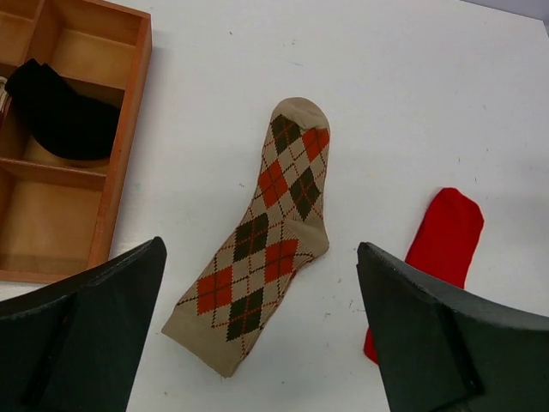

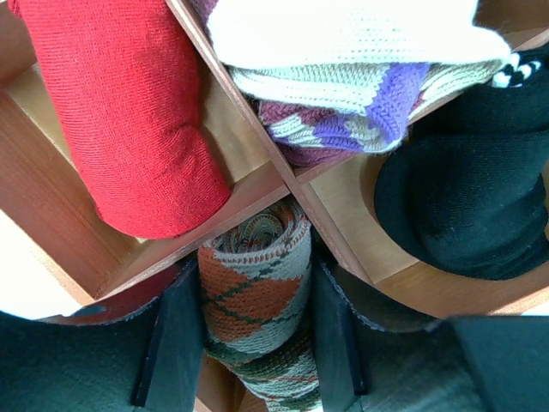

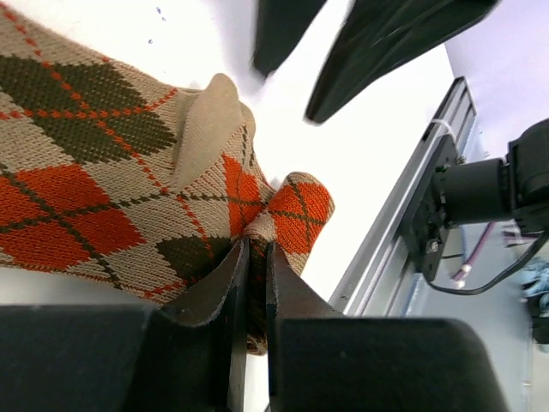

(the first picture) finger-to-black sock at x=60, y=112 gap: 244 mm.
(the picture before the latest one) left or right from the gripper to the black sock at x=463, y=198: Right.
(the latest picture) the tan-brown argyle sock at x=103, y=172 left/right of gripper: Left.
